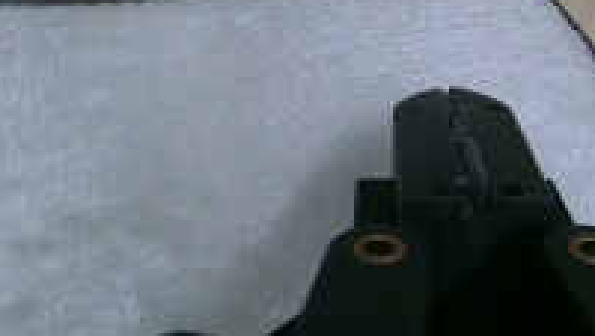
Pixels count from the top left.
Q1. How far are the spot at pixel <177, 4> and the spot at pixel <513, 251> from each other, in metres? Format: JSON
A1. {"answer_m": 0.096}

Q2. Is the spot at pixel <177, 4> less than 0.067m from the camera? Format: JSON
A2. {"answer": false}

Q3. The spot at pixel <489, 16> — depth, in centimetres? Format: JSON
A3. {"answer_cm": 14.4}

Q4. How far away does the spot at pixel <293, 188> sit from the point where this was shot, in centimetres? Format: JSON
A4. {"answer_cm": 13.3}

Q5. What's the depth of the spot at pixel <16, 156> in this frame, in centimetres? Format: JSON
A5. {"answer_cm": 13.2}

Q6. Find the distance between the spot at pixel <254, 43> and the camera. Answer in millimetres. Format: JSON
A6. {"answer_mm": 141}

